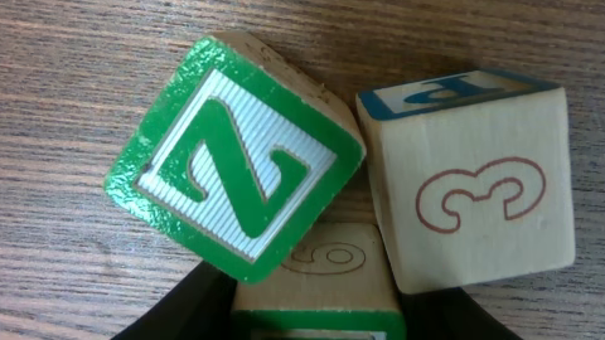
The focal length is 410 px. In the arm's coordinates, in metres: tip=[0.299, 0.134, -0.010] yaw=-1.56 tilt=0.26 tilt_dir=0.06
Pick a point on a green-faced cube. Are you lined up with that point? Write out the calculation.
Green-faced cube: at (325, 297)
Going straight down, the gripper lands at: (318, 252)
Offset right in the picture: about 0.002 m
Offset up in the picture: about 0.008 m (measured in the arm's xy plane; from this camera angle, the point appears below the landing spot)
Picture right, in the arm's axes = (cos(yaw), sin(yaw)) = (cos(-1.56), sin(-1.56)) = (0.011, -1.000)
Picture up, in the arm's axes = (-sin(yaw), cos(yaw)) = (1.000, 0.011)
Move = offset right * picture right + offset up * picture up = 0.002 * (0.011, -1.000) + 0.008 * (1.000, 0.011) = (0.008, -0.002) m
Target = tip + move = (0.299, 0.134) + (0.008, -0.002) = (0.307, 0.132) m
Length of the move = sqrt(0.008^2 + (-0.002)^2) = 0.008 m
Lined up (within 0.02 m)? 0.008 < 0.02, so yes
